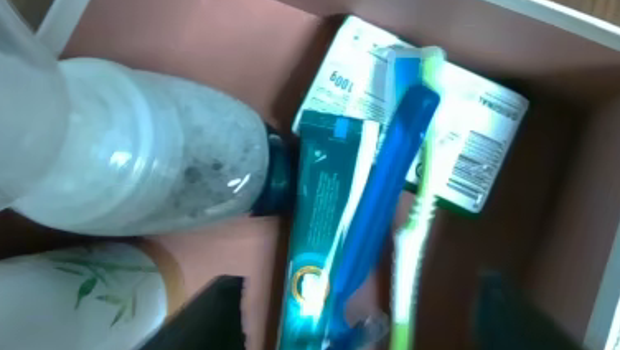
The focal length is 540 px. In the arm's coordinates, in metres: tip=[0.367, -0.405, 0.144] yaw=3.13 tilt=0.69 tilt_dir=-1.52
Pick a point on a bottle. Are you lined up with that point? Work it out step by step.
Bottle: at (121, 152)
Spot straight below the gripper: (357, 268)
Gap right in the picture ≈ -0.052 m
Gap up in the picture ≈ 0.029 m
Picture right, in the arm's axes = (cos(yaw), sin(yaw)) = (cos(3.13), sin(3.13)) = (-1.000, 0.012)
Picture up, in the arm's axes = (-sin(yaw), cos(yaw)) = (-0.012, -1.000)
Move = gap right × picture right + gap up × picture up = -0.052 × (-1.000, 0.012) + 0.029 × (-0.012, -1.000) = (0.052, -0.030) m
Target = tip + move = (0.367, -0.405) + (0.052, -0.030) = (0.419, -0.435) m
Length of the move = √(0.052² + (-0.030)²) = 0.060 m
Lined up (within 0.02 m)? 0.060 ≥ 0.02, so no
